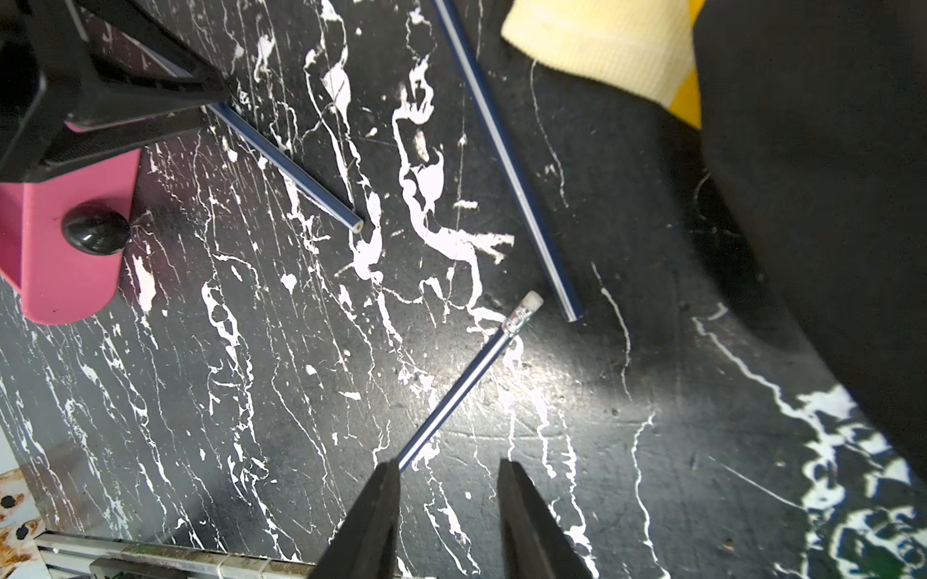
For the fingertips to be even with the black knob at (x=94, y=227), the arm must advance 0.13 m.
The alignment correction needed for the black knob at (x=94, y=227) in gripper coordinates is 0.22 m to the left and 0.03 m up.
